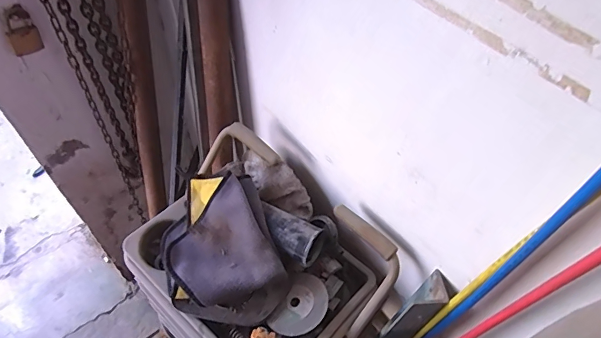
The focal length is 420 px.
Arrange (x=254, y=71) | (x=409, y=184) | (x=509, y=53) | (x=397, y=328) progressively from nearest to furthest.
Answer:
(x=509, y=53) → (x=409, y=184) → (x=397, y=328) → (x=254, y=71)

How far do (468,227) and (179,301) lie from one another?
0.434m

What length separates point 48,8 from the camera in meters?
0.621

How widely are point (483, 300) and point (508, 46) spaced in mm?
342

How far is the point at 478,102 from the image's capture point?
1.319 feet

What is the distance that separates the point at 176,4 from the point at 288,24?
253 millimetres

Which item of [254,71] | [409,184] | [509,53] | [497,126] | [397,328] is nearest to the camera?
[509,53]

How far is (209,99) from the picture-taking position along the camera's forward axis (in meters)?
0.780

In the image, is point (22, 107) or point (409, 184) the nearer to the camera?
point (409, 184)

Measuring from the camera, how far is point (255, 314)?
0.641 metres

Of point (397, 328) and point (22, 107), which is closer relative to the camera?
point (397, 328)

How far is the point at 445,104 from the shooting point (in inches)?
17.29

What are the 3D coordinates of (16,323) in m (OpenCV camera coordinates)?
(-0.909, 0.494, 1.316)

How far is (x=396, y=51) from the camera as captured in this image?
0.464 metres

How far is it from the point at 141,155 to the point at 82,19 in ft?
1.082

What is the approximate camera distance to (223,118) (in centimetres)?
80.8

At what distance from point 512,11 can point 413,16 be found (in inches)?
4.04

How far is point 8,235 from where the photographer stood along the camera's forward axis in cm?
152.8

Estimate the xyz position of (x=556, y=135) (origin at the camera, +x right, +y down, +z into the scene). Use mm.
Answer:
(217, -29, 354)

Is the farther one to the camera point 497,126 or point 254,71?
point 254,71

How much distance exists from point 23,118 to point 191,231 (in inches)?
17.21

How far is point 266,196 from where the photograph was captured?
2.402 feet

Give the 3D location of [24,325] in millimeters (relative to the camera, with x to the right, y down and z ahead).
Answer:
(-886, 502, 1319)
